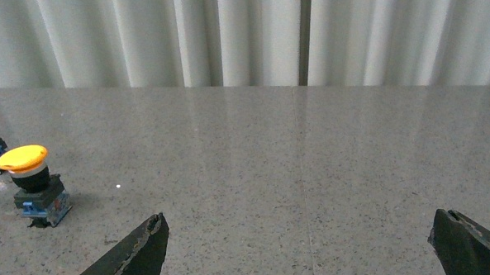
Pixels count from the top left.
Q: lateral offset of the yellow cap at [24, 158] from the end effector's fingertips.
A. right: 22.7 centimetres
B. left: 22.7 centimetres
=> B. left: 22.7 centimetres
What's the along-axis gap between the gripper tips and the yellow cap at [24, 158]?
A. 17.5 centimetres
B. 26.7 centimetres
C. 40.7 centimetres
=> A. 17.5 centimetres
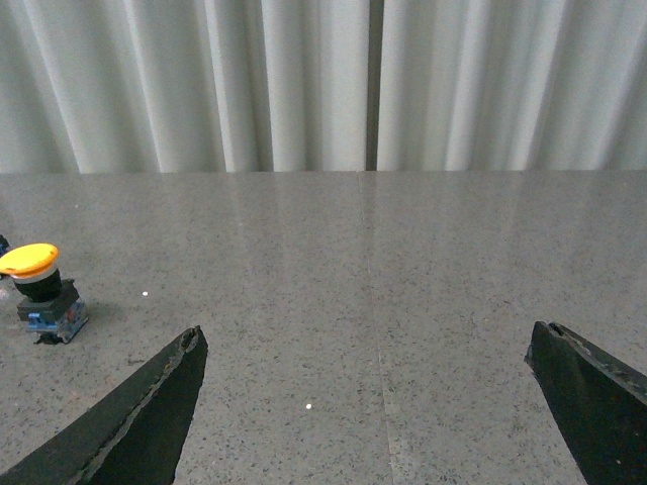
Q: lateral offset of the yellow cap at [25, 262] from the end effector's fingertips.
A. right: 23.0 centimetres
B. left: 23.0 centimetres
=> B. left: 23.0 centimetres
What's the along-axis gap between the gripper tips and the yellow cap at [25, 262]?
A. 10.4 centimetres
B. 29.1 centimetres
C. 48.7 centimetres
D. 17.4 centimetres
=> D. 17.4 centimetres
